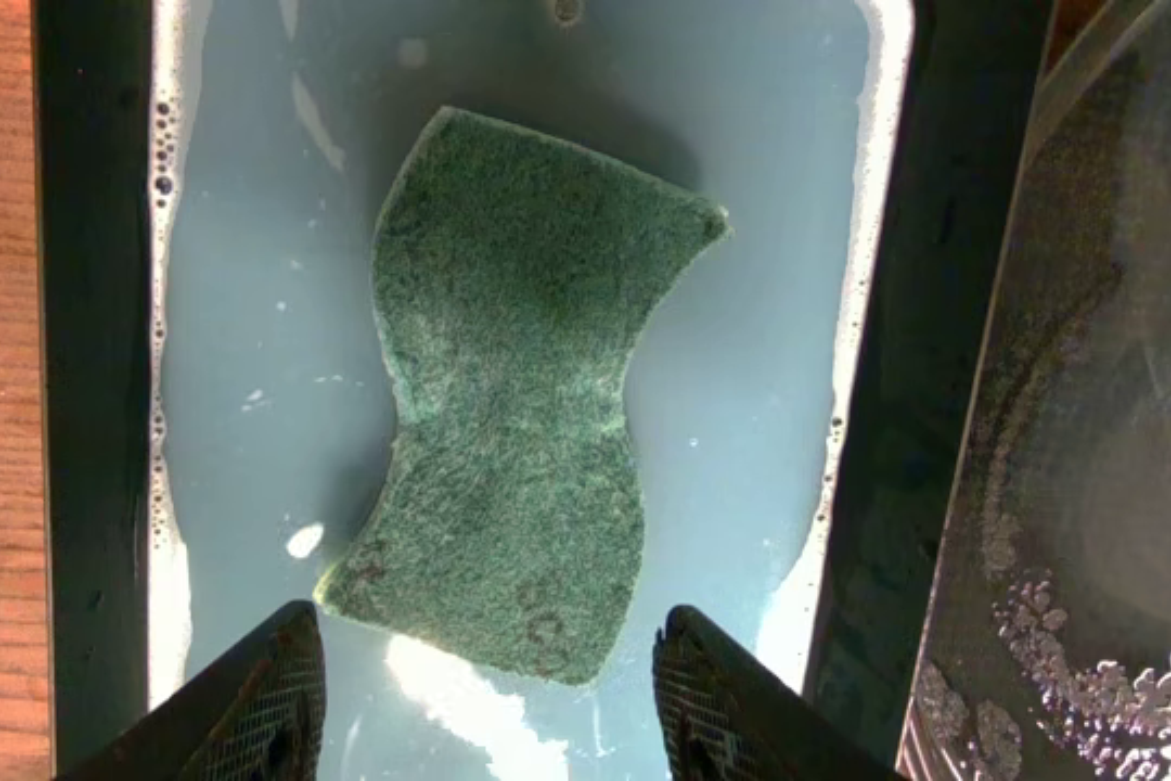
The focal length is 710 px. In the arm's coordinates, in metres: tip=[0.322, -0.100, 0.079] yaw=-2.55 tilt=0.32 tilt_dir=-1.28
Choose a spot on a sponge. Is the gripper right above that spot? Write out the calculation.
Sponge: at (517, 391)
Spot straight below the gripper: (461, 503)
Gap right in the picture ≈ 0.012 m
Gap up in the picture ≈ 0.025 m
Picture right, in the arm's axes = (cos(yaw), sin(yaw)) = (cos(-2.55), sin(-2.55)) = (-0.830, -0.558)
Picture up, in the arm's axes = (-sin(yaw), cos(yaw)) = (0.558, -0.830)
Move = gap right × picture right + gap up × picture up = 0.012 × (-0.830, -0.558) + 0.025 × (0.558, -0.830) = (0.004, -0.027) m
Goal = tip + move = (0.322, -0.100) + (0.004, -0.027) = (0.326, -0.127) m
Length of the move = √(0.004² + (-0.027)²) = 0.027 m
Lined up (within 0.02 m)? 0.027 ≥ 0.02, so no
